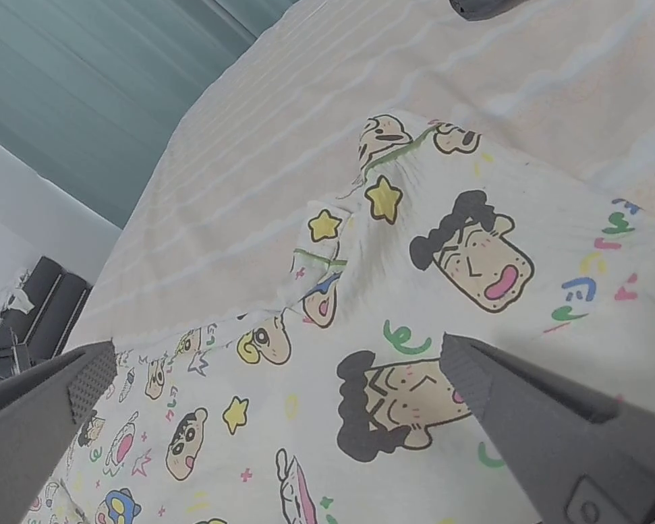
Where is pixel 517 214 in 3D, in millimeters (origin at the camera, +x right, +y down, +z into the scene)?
(80, -17, 140)

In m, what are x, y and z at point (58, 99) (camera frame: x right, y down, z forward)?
(-1.400, -0.785, 1.342)

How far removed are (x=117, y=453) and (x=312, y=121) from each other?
0.376 m

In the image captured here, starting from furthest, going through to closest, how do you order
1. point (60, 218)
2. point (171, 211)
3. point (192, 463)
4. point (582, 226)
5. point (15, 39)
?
point (60, 218), point (15, 39), point (171, 211), point (192, 463), point (582, 226)

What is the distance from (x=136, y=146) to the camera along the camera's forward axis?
1640 millimetres

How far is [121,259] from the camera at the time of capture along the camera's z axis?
0.647 metres

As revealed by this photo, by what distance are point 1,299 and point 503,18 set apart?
7.963ft

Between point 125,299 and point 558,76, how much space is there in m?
0.571

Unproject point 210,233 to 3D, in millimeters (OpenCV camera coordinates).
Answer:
(-132, -30, 384)

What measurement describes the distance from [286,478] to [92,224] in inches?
95.26

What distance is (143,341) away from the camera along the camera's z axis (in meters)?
0.359

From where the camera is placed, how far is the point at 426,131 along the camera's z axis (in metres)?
0.195

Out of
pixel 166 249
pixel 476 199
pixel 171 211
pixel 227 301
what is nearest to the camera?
pixel 476 199

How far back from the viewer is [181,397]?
0.839 ft

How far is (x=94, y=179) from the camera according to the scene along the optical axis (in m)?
1.802

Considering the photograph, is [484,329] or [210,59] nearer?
[484,329]

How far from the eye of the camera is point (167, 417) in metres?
0.254

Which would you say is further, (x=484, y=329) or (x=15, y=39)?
(x=15, y=39)

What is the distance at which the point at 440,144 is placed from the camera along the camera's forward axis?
18.4 centimetres

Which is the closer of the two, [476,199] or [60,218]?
[476,199]

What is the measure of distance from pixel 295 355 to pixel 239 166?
1.013 feet

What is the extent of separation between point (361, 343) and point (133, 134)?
1880 millimetres

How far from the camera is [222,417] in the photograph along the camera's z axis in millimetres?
215
